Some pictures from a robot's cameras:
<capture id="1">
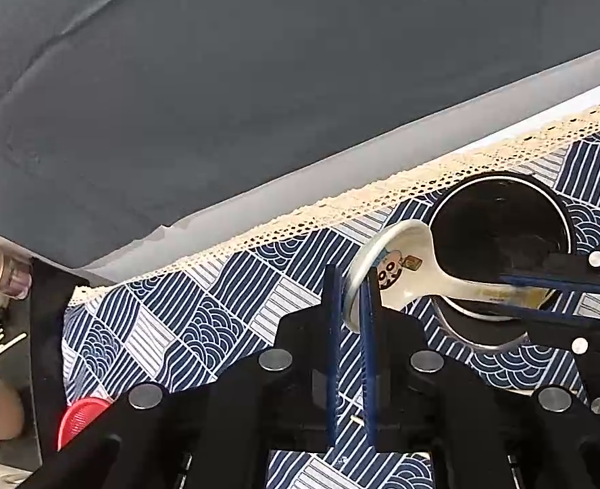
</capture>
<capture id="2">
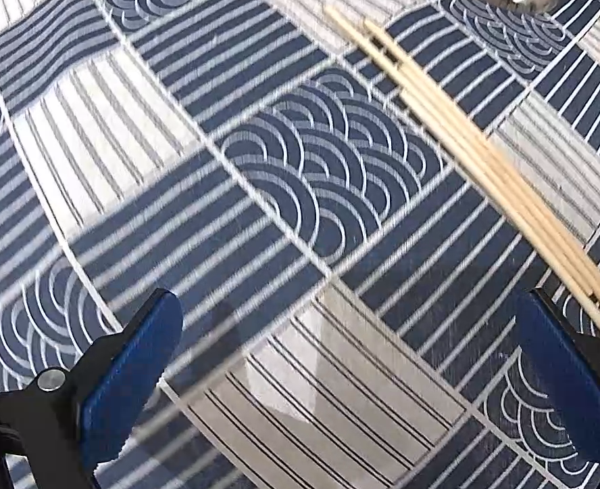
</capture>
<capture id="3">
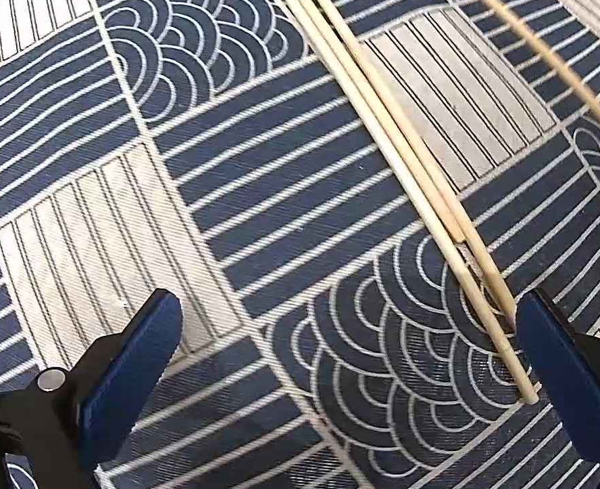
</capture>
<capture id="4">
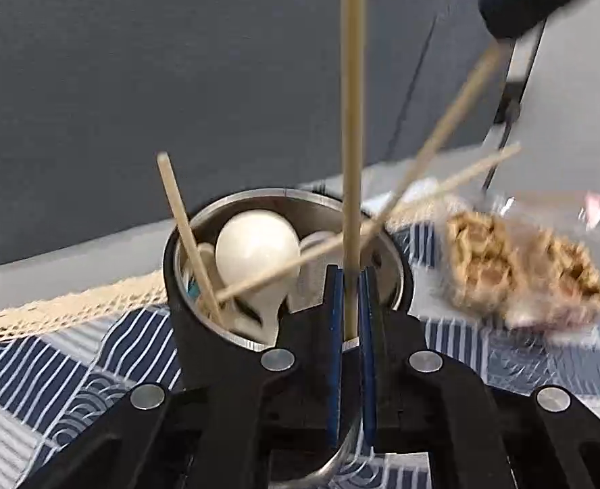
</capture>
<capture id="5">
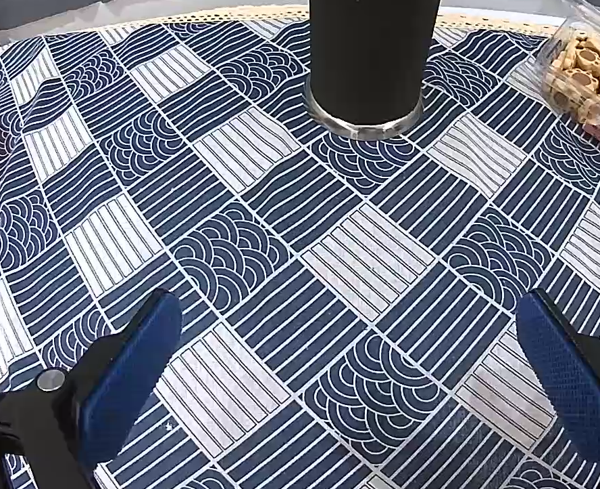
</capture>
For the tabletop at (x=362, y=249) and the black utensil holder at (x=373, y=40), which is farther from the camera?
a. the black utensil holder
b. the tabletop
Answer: b
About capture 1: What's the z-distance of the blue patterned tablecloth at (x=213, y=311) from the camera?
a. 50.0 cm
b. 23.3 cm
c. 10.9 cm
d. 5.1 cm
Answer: a
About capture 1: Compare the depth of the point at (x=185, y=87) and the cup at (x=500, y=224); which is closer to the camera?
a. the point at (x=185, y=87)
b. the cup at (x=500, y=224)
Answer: b
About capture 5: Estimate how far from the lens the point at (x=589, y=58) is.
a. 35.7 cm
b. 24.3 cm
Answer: a
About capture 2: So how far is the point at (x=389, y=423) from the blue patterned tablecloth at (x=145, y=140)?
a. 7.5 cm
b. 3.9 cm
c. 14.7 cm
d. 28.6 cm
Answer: c
